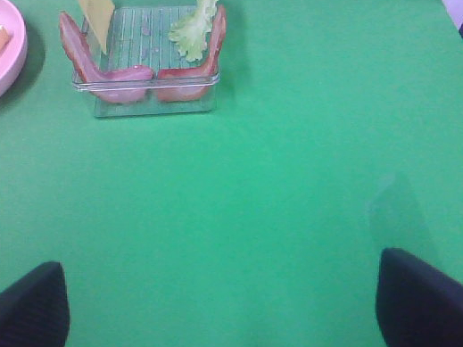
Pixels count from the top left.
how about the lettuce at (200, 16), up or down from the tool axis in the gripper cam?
up
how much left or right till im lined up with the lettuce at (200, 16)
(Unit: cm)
left: 0.7 centimeters
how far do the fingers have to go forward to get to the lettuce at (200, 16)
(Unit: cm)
41.1 centimeters
